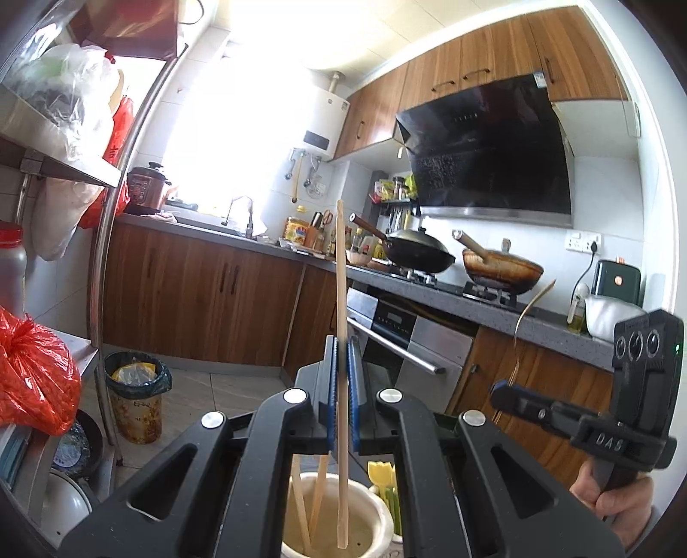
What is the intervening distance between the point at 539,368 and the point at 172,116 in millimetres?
2167

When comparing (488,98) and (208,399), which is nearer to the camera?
(488,98)

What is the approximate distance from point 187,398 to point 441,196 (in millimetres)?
1661

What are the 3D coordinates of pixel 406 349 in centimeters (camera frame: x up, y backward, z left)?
(-20.0, -75.2, -19.7)

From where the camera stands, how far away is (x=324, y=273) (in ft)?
4.130

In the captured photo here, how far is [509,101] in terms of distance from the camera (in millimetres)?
720

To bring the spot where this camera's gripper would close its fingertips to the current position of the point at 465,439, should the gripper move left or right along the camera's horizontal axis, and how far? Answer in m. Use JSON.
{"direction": "right", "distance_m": 0.035}

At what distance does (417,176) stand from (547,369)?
1.257 metres

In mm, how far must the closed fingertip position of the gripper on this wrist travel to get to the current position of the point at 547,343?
490

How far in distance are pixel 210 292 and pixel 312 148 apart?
4.090 feet

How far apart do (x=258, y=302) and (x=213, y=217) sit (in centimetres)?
72.9

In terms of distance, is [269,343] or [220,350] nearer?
[220,350]

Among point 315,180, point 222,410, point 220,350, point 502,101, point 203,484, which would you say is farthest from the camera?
point 315,180

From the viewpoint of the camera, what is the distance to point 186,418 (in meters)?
0.895

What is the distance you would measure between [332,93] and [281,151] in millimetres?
646

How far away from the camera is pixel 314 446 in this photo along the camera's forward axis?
6.8 centimetres

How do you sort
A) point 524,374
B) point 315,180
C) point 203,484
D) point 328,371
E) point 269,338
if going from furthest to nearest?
point 315,180 > point 269,338 > point 524,374 > point 328,371 > point 203,484

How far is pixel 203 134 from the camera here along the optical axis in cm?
148.7

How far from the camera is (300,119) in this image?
1668 millimetres

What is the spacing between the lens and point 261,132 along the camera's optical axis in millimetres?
1656

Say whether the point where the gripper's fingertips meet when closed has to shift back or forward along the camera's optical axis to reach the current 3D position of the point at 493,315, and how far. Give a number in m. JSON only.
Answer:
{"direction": "forward", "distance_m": 0.381}

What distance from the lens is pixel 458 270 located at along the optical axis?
1.267 meters

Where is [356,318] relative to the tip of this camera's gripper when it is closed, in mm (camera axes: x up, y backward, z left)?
(-102, -860, -60)

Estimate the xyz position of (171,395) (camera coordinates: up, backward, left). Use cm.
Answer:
(-54.4, -99.8, 81.1)

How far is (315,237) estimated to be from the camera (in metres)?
1.879

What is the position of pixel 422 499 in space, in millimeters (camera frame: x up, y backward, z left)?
(-47, -40, -18)

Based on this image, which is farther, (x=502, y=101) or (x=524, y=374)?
(x=502, y=101)
